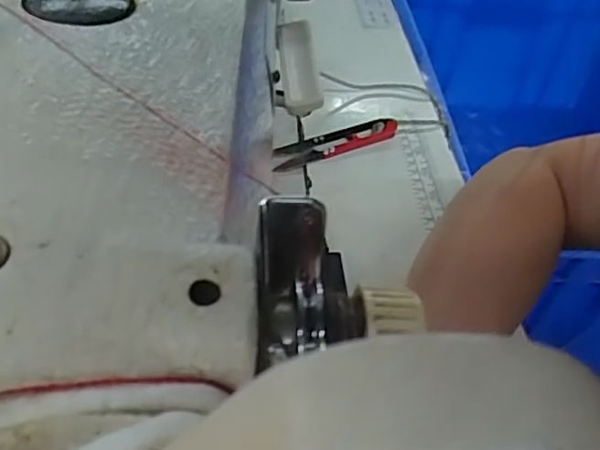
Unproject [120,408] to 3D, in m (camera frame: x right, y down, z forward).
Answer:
(-0.018, 0.019, 0.063)

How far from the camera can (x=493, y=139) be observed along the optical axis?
101.7 centimetres

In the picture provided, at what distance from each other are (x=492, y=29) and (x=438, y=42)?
93 millimetres

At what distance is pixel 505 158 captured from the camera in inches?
15.25

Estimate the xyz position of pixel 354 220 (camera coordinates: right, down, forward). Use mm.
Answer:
(35, -3, 399)

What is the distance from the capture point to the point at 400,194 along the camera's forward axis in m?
0.429

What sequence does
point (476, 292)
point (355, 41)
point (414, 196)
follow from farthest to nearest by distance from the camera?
point (355, 41), point (414, 196), point (476, 292)

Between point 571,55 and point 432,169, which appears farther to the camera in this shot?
point 571,55

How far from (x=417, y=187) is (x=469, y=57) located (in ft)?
1.916

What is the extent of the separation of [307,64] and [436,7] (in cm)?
51.4

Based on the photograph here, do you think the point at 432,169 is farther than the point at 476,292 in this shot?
Yes

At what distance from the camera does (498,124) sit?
1009 mm

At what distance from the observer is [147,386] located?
6.6 cm

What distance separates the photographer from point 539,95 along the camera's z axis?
3.273 feet

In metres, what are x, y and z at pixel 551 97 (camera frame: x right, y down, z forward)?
(0.412, -0.209, 1.003)

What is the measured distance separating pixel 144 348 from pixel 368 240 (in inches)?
12.77

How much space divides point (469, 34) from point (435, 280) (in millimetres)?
719

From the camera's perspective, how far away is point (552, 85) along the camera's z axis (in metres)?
0.994

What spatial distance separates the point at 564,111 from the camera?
102.0 cm

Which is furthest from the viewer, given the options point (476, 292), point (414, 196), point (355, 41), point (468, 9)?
point (468, 9)

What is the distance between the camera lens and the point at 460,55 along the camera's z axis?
0.933 meters

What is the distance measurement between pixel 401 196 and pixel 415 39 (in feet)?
1.120

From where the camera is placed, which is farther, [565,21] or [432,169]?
[565,21]
